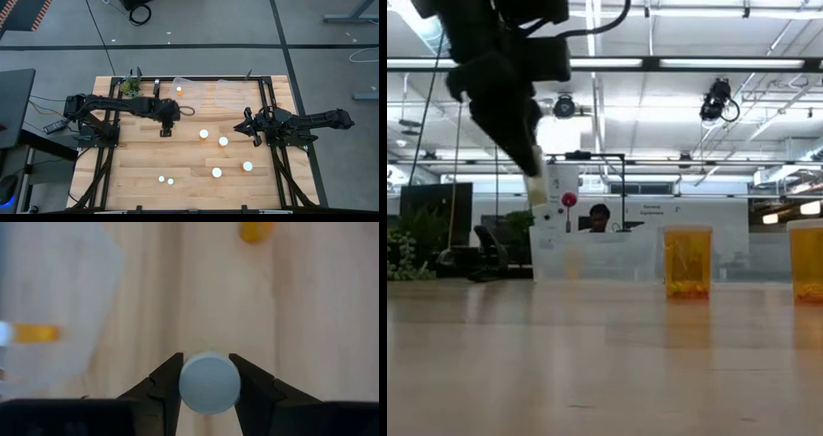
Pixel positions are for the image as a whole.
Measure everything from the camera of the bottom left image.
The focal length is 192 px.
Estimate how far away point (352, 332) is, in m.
0.21
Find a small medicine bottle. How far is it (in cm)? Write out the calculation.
Position in the image: (209, 382)
Edges: (209, 351), (209, 414)
Apparent size = 414 - 351 = 63 px
Real size ~ 2.7 cm
Distance = focal length * real size / apparent size = 192 * 2.7 / 63 = 8.2 cm
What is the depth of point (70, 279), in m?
0.26
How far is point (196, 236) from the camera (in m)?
0.24
